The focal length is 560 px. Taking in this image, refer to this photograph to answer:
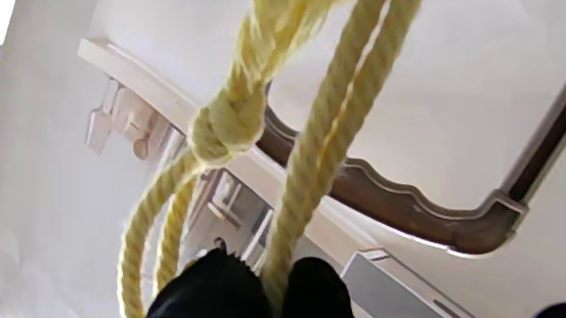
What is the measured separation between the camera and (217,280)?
3.34 inches

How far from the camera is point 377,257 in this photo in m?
0.500

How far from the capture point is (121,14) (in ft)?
2.230

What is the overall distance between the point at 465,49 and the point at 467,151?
0.087 meters

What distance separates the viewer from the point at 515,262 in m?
0.434

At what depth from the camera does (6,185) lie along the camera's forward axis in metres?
0.772

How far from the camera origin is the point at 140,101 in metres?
0.655

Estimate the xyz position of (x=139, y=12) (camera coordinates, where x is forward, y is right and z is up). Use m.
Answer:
(0.665, -0.160, 0.161)

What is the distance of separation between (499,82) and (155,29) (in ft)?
1.244

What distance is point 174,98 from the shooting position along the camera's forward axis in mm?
630

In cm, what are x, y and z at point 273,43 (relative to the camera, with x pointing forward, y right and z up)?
(10.3, -0.1, 2.0)

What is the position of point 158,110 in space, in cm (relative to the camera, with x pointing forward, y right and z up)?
(64.2, -13.8, 5.0)

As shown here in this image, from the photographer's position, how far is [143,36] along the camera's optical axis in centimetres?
66.1

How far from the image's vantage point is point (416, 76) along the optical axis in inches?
20.07
